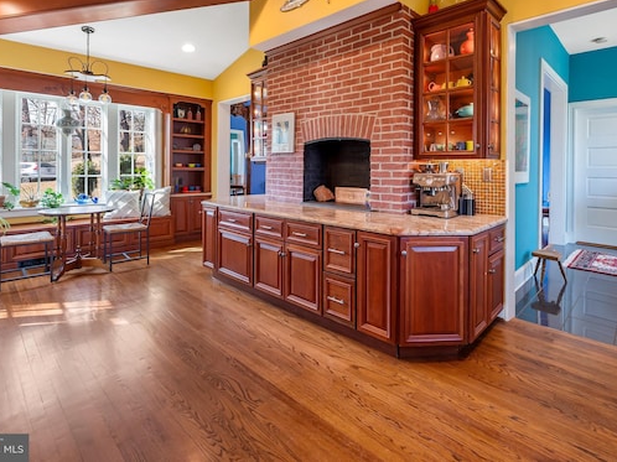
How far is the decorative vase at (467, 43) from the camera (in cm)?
289.8
